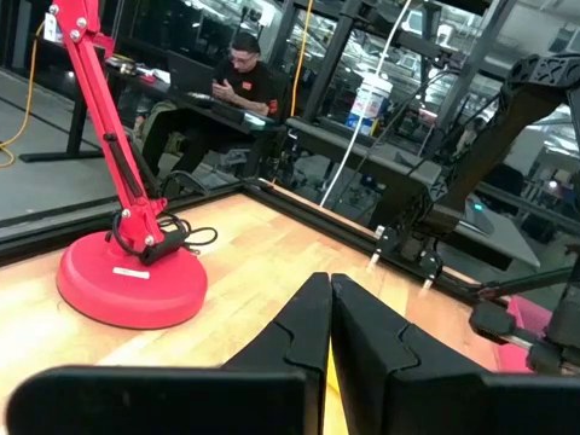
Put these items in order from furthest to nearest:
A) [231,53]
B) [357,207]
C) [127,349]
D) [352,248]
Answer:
[231,53], [357,207], [352,248], [127,349]

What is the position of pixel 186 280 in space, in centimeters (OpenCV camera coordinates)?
(-11.0, 6.7, 41.4)

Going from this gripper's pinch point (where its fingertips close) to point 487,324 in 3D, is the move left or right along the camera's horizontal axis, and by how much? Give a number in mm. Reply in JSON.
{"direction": "right", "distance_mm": 191}

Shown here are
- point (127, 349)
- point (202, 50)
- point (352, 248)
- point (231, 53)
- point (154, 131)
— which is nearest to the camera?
point (127, 349)

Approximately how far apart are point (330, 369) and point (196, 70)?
2294 mm

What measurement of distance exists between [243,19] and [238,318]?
3.492m

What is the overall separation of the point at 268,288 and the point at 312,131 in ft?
2.461

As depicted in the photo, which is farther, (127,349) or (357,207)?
(357,207)

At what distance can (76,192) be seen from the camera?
8.130 ft

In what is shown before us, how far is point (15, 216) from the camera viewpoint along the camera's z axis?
1977 mm

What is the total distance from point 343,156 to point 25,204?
1.896 meters

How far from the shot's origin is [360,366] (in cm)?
7.2

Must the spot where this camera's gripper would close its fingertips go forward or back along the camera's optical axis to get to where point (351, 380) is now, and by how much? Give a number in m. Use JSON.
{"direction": "back", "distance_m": 0.031}

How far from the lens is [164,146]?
9.925 feet

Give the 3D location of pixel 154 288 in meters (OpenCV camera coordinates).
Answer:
(-0.133, 0.069, 0.382)

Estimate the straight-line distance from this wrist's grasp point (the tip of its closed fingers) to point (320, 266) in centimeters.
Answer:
54.1

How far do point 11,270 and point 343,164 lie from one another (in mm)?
890

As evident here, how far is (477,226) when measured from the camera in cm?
108.0

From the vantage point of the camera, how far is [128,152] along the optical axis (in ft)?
1.273

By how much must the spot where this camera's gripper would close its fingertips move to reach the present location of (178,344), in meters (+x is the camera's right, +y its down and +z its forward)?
(-0.114, 0.098, 0.251)

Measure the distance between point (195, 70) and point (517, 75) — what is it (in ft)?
6.896

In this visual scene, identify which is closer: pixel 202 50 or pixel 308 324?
pixel 308 324

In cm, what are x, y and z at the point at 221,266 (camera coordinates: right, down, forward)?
(-9.2, 6.6, 52.4)

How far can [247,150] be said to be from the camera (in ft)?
8.411

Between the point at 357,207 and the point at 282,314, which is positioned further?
the point at 357,207

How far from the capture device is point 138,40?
11.626 feet

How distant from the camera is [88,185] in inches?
103.55
